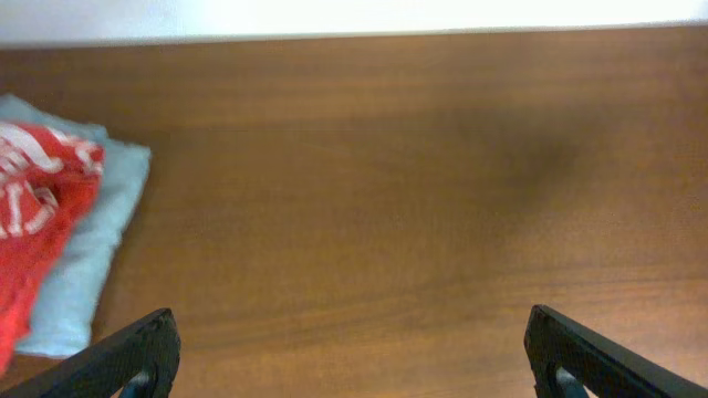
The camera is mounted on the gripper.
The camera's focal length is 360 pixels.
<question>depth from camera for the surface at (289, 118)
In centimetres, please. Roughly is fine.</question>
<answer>It's roughly 47 cm from the lens.</answer>
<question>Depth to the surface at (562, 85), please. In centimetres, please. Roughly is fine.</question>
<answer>52 cm, roughly.</answer>
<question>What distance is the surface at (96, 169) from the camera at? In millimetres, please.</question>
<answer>The camera is 348 mm from the surface at (96, 169).</answer>
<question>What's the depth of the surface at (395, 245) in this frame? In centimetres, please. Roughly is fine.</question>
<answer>It's 41 cm away.</answer>
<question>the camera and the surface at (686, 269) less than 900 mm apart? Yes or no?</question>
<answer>yes</answer>
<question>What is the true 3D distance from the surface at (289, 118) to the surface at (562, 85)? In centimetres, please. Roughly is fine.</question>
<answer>About 40 cm.</answer>
